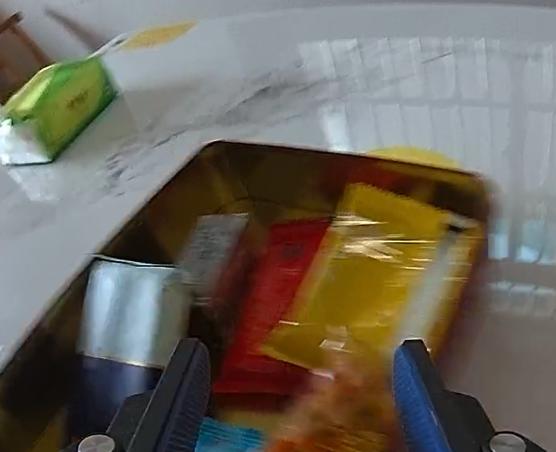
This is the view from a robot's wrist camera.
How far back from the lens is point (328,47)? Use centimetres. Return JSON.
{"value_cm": 47.5}

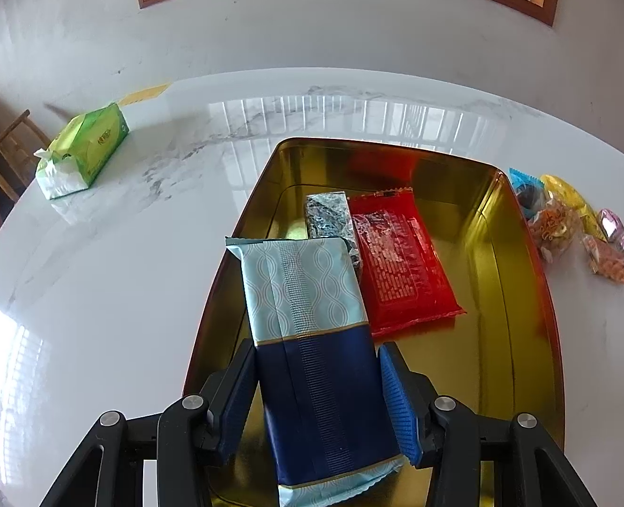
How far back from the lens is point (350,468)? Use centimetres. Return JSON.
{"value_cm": 8.7}

